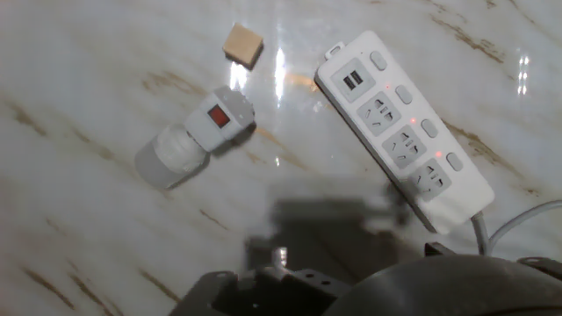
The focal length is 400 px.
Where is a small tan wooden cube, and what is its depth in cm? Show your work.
Pixel: (242, 47)
Opposite edges: (227, 37), (258, 54)
Size in the image = sqrt((258 - 227)^2 + (54 - 37)^2) = 35 px
Physical size ≈ 3.3 cm
Distance = focal length * physical size / size in the image = 400 * 3.3 / 35 = 37.7 cm
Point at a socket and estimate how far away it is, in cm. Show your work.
Pixel: (405, 147)
Opposite edges: (394, 133), (414, 160)
Size in the image = sqrt((414 - 394)^2 + (160 - 133)^2) = 34 px
Physical size ≈ 3.3 cm
Distance = focal length * physical size / size in the image = 400 * 3.3 / 34 = 38.8 cm
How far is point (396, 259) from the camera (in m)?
0.44
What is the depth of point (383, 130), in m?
0.39
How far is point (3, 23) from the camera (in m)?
0.41
